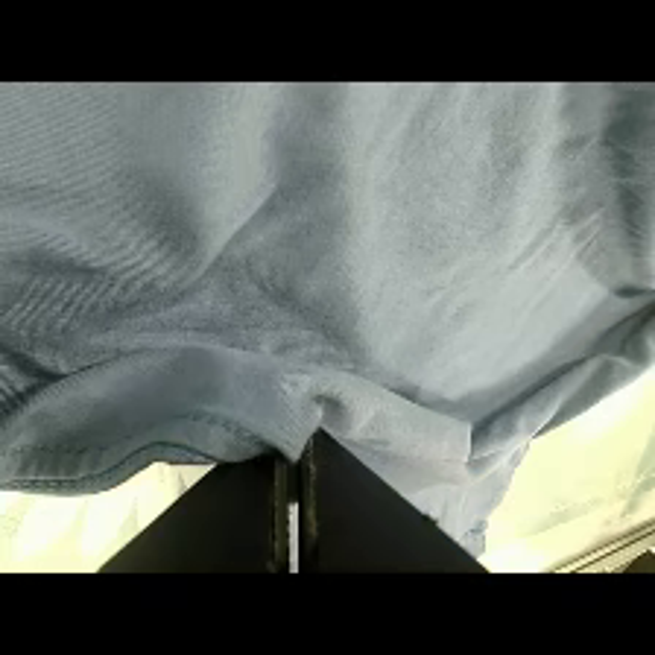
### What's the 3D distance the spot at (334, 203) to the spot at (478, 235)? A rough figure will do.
Somewhere around 6 centimeters.

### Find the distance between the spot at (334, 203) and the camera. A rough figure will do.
The camera is 17 centimeters from the spot at (334, 203).

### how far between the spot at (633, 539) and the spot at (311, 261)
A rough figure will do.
Somewhere around 58 centimeters.

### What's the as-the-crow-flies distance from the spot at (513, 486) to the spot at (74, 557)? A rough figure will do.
Close to 26 centimeters.

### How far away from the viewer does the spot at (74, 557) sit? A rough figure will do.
20 centimeters.

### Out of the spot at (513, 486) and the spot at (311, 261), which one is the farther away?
The spot at (513, 486), it's more distant.

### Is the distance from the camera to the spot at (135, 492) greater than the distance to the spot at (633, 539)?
no

